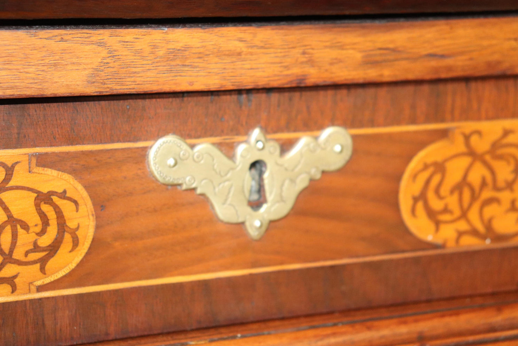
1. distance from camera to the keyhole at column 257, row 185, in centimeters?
29.3 cm from the camera.
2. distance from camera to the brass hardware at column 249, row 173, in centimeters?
29.0 cm from the camera.
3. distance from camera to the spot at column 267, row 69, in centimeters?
27.8 cm from the camera.
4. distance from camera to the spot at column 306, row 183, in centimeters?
29.4 cm from the camera.
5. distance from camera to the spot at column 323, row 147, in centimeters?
29.3 cm from the camera.
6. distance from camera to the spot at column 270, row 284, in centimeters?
30.2 cm from the camera.
